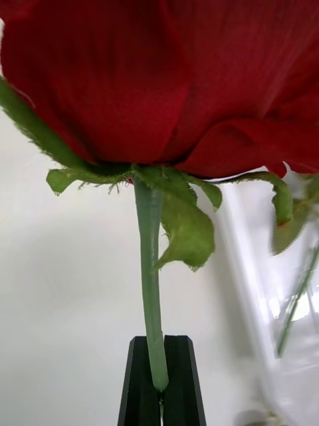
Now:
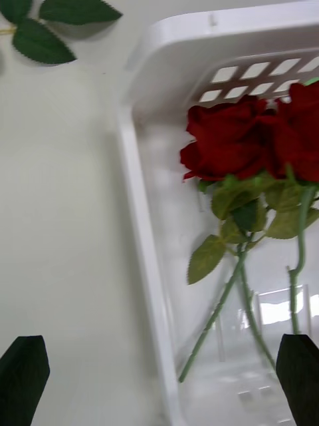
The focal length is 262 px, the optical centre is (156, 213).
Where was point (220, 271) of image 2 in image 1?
[305, 236]
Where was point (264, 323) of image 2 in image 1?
out of view
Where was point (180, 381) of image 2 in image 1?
[279, 356]
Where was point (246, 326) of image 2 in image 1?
out of view
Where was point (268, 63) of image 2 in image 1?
out of view
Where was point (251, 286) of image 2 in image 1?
out of view
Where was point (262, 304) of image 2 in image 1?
out of view
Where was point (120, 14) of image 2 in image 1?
out of view
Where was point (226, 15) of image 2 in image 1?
out of view
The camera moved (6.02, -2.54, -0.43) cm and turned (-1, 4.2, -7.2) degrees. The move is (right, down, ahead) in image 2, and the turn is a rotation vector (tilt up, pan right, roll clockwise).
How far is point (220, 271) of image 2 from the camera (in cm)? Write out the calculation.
Same point in image 1: (305, 236)
Lens distortion: small
Without the rotation = (305, 236) rotated by (1, -4.2, 7.2) degrees = (277, 247)
Shift in x = 277 - 220 = 57 px
Pixels from centre = 277 - 156 = 121 px
Depth = (focal length * move right - pixels from centre * move ahead) / shift = (262 * 6.02 - 121 * (-0.43)) / 57 = (1577.24 - (-52.03)) / 57 = 1629.27 / 57 = 28.6 cm
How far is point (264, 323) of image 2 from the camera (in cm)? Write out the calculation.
Same point in image 1: out of view, so can't triangulate
Estimated depth ~ 29.9 cm
